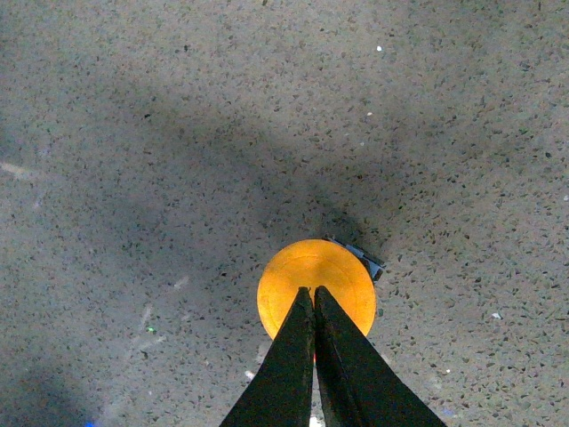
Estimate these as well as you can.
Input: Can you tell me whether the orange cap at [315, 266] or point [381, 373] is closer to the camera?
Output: Point [381, 373]
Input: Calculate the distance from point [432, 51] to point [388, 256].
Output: About 0.104 m
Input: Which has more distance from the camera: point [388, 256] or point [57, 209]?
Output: Point [57, 209]
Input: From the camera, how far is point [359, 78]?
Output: About 0.183 m
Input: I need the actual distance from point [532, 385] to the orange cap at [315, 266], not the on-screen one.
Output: About 0.129 m
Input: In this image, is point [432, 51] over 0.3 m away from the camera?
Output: No
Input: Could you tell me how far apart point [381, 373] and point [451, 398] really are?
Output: About 0.129 m
